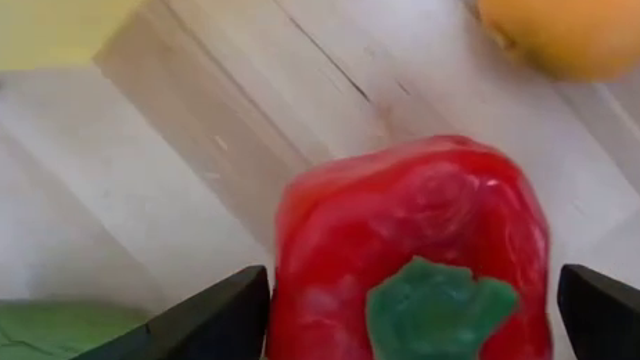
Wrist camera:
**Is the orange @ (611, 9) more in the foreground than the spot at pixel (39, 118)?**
yes

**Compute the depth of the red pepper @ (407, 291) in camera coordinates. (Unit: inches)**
3.5

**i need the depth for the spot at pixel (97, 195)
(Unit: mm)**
181

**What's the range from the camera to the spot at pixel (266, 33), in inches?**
6.3

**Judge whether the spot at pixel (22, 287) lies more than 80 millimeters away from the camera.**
yes

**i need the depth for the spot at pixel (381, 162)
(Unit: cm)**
9.7

